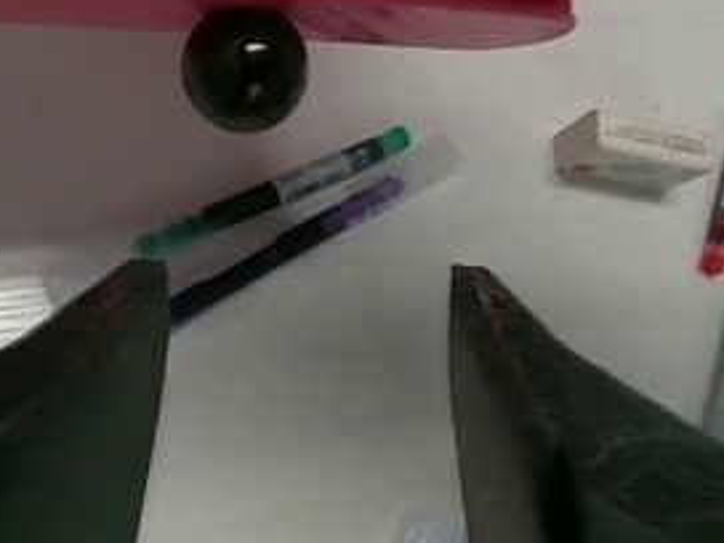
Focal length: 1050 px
Tip to tip, the eraser @ (656, 158) measures about 62 millimeters.
Edge to edge, the round black knob @ (246, 54) spans 29 millimeters.
